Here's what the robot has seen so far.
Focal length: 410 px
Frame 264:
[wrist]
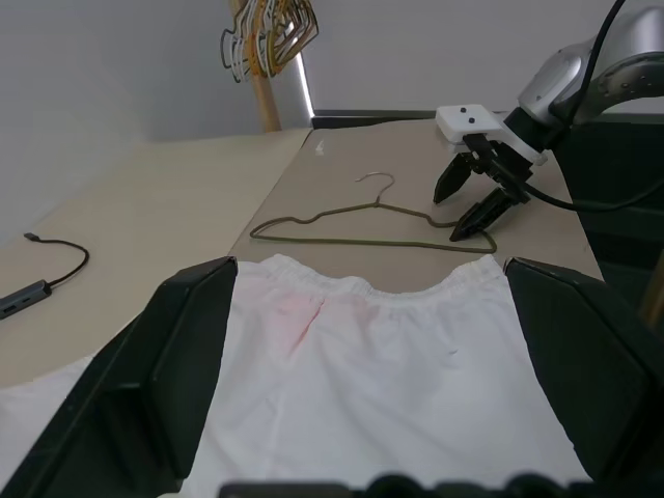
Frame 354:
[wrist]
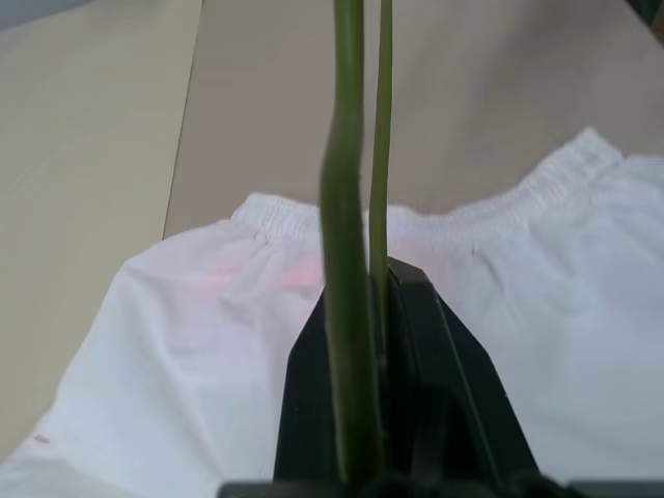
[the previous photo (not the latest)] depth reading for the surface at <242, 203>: 23.7 in.
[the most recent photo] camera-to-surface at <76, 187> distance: 14.7 in.
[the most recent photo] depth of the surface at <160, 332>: 10.1 in.
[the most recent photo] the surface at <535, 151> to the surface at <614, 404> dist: 6.5 in.
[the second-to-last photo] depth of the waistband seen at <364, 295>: 14.6 in.
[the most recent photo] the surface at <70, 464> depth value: 9.4 in.
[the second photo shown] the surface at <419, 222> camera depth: 9.9 in.
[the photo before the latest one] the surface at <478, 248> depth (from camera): 16.3 in.
